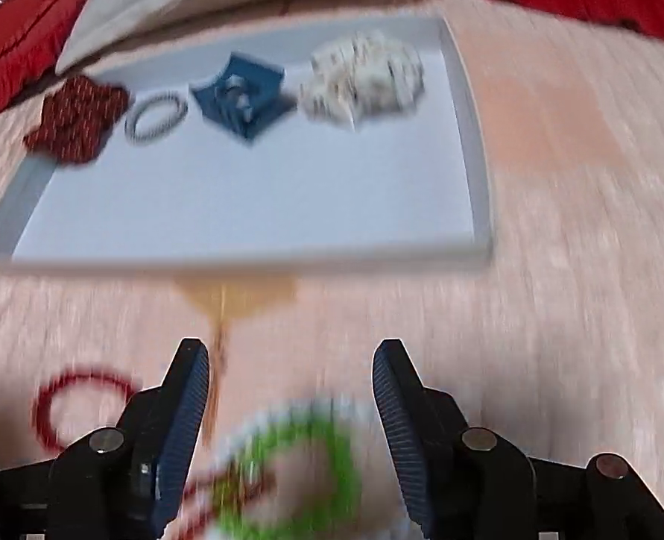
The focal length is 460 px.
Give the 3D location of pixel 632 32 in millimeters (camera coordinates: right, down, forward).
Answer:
(276, -201, 305)

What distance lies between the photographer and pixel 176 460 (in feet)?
0.267

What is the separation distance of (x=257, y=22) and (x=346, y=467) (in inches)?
15.76

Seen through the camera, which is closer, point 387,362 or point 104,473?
point 104,473

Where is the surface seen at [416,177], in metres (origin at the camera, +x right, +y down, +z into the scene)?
(0.049, -0.053, 0.260)

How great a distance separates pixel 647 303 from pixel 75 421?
305mm

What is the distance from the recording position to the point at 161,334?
0.770 feet

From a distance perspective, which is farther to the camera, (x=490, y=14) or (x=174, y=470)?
(x=490, y=14)

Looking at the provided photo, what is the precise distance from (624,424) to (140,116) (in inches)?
15.66

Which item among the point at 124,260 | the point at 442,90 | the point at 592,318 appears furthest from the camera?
the point at 442,90

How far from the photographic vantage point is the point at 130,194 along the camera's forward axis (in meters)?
0.300

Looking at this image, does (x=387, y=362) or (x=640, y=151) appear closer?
(x=387, y=362)

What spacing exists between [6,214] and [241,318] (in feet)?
0.722

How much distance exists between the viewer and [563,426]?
17.4cm

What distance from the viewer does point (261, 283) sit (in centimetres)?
24.0

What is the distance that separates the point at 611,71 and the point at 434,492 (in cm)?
34.5

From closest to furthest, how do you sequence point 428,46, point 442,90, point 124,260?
point 124,260 → point 442,90 → point 428,46

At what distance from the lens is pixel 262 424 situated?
0.651 ft

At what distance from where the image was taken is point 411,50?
29.2cm

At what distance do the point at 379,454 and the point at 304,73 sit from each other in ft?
0.914

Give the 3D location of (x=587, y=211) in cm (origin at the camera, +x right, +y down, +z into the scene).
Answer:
(14.3, -3.0, 22.7)

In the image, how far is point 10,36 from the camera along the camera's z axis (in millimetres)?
412

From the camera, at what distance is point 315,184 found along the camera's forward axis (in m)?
0.272
